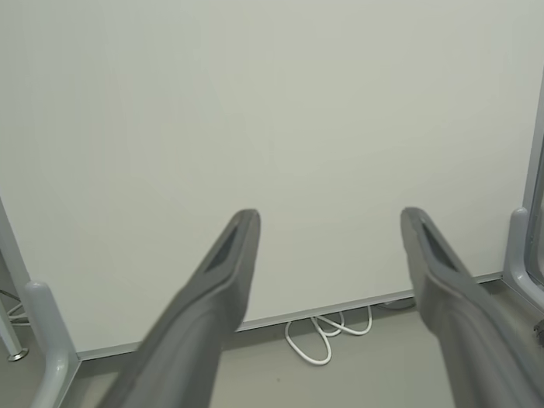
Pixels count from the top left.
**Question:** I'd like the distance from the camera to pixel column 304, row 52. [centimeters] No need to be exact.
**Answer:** It's 61 centimeters away.

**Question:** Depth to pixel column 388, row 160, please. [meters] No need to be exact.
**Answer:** About 0.69 meters from the camera.

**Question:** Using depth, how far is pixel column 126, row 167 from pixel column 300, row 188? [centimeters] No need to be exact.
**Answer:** ~29 centimeters

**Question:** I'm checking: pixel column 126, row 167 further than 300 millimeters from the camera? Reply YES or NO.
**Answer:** YES

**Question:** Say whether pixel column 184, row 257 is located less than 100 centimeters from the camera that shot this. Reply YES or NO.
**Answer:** YES

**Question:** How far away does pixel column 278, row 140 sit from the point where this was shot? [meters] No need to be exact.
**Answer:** Somewhere near 0.66 meters.

